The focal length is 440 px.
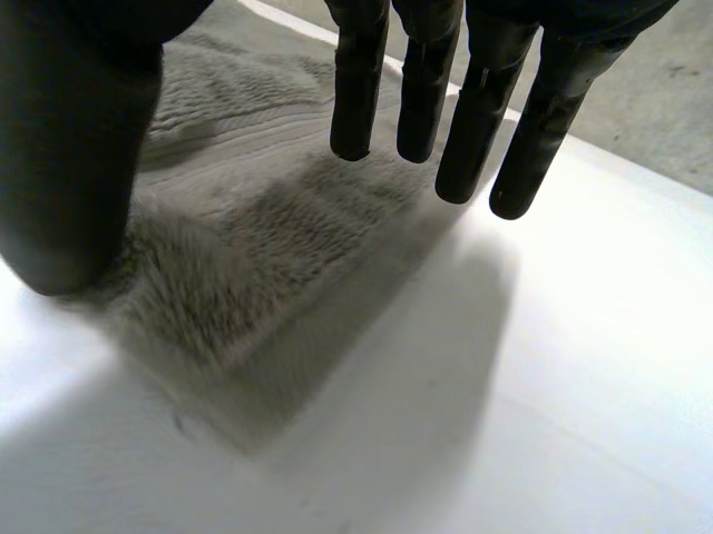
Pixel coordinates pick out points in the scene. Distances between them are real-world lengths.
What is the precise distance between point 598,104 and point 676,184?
134mm

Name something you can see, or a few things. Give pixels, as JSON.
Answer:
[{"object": "towel", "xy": [256, 279]}]

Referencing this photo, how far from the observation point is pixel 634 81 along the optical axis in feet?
1.689

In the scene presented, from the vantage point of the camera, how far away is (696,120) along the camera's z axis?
1.663 feet

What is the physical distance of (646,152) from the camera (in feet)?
1.766

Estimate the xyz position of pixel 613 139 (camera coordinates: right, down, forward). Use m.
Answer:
(0.327, -0.156, 0.547)

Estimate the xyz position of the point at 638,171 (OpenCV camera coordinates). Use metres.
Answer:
(0.342, -0.109, 0.519)

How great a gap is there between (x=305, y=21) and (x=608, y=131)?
44.0 centimetres

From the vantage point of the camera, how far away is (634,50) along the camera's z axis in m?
0.503

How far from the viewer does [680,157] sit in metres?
0.527

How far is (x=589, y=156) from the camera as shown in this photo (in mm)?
507

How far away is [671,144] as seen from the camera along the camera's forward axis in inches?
20.70

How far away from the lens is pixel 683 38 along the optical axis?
0.482m
